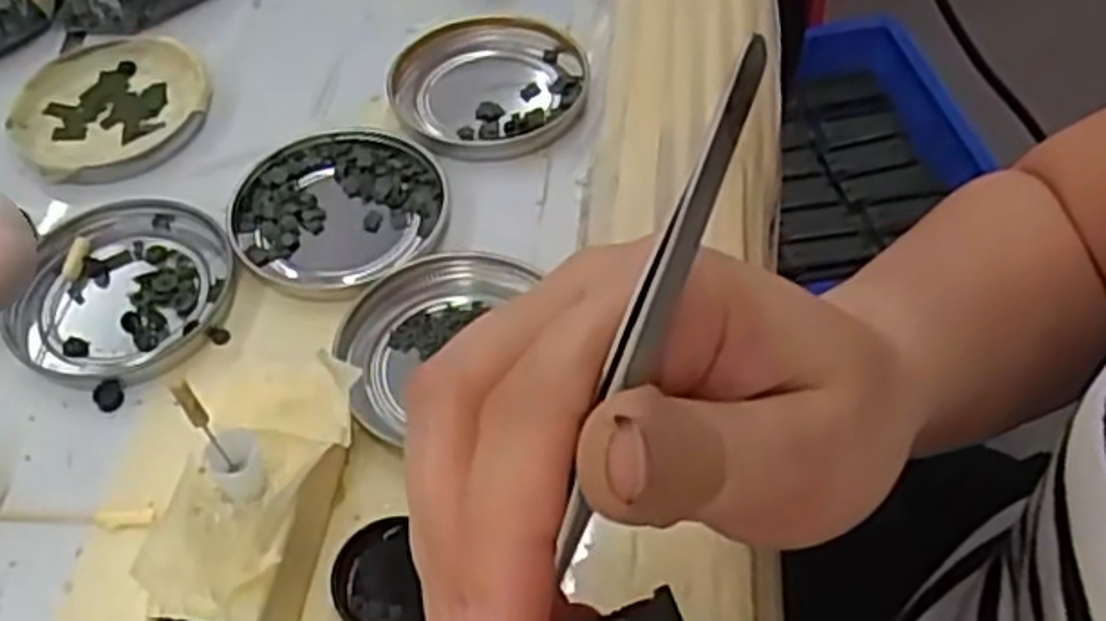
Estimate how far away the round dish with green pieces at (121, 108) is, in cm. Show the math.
Opposite edges: (11, 144), (209, 75)
Physical size: about 8.7 cm
Apparent size = sqrt((209 - 11)^2 + (144 - 75)^2) = 210 px
Focal length: about 1020 px
Distance from the camera = focal length * physical size / apparent size = 1020 * 8.7 / 210 = 42.3 cm
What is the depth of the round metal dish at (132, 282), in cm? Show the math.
Opposite edges: (2, 314), (229, 314)
Physical size: about 8.0 cm
Apparent size = 229 - 2 = 227 px
Distance from the camera = focal length * physical size / apparent size = 1020 * 8.0 / 227 = 35.9 cm
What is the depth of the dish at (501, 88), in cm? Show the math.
Opposite edges: (387, 88), (588, 88)
Physical size: about 8.1 cm
Apparent size = 588 - 387 = 201 px
Distance from the camera = focal length * physical size / apparent size = 1020 * 8.1 / 201 = 41.1 cm
